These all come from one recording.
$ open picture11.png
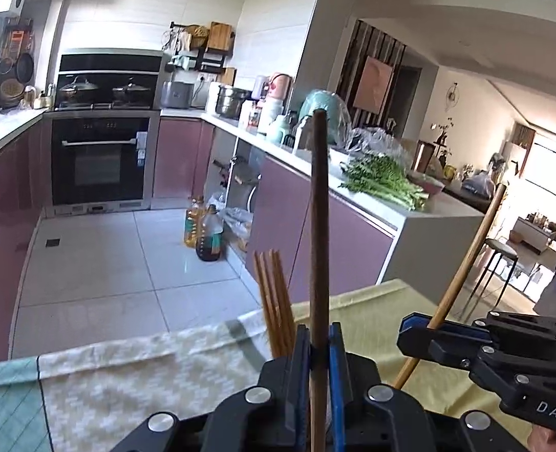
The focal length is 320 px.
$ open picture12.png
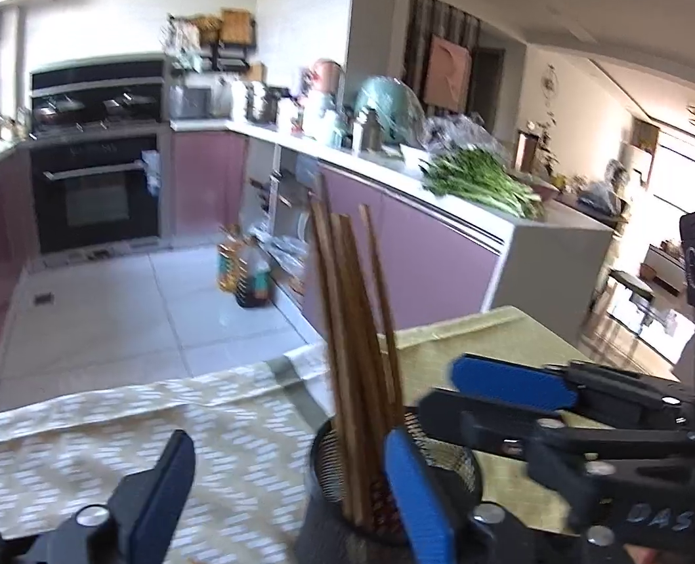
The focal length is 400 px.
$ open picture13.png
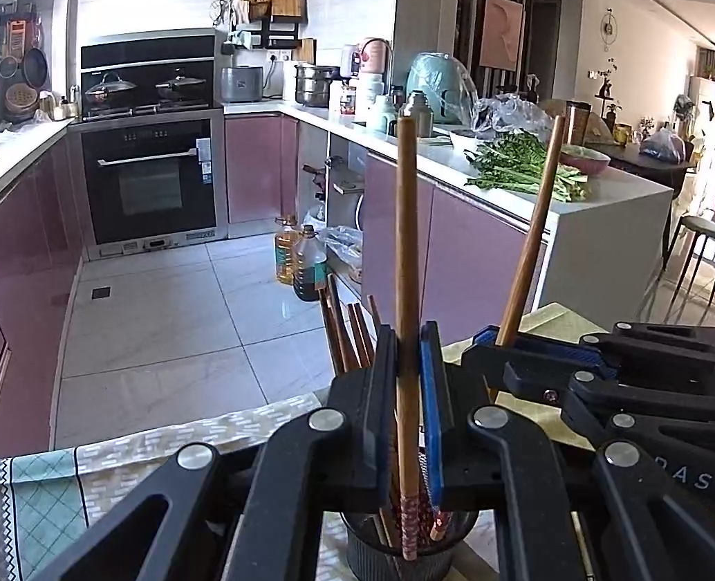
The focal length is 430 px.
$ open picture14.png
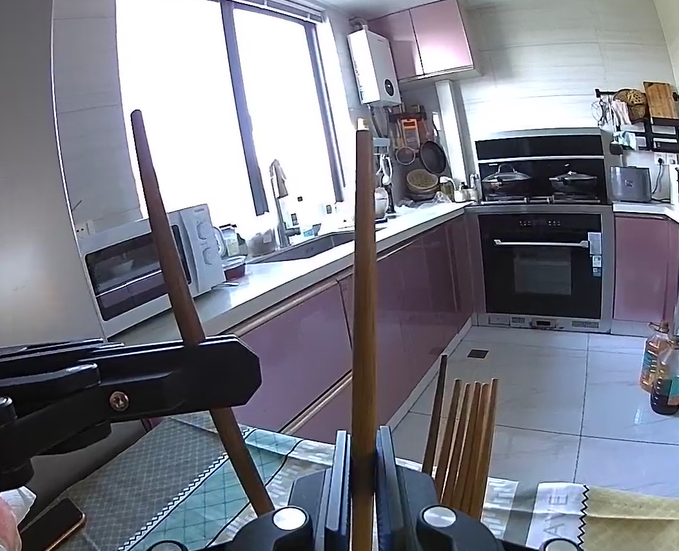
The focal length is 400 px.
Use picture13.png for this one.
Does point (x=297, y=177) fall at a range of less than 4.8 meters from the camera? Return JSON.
{"result": true}

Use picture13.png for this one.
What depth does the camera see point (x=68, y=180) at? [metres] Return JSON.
{"result_m": 1.82}

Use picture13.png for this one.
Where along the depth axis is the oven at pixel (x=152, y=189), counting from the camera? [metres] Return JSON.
{"result_m": 2.10}

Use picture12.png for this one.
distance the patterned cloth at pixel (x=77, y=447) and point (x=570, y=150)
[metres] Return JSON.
{"result_m": 5.85}

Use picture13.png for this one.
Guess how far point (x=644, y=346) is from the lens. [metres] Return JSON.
{"result_m": 0.15}

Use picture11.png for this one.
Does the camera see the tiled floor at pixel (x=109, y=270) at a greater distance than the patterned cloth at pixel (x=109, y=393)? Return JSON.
{"result": true}

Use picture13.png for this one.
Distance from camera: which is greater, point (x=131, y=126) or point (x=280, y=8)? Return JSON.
{"result": "point (x=280, y=8)"}

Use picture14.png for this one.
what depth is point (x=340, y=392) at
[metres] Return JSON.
{"result_m": 1.20}

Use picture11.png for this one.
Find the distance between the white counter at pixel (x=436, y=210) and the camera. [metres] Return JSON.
{"result_m": 0.95}

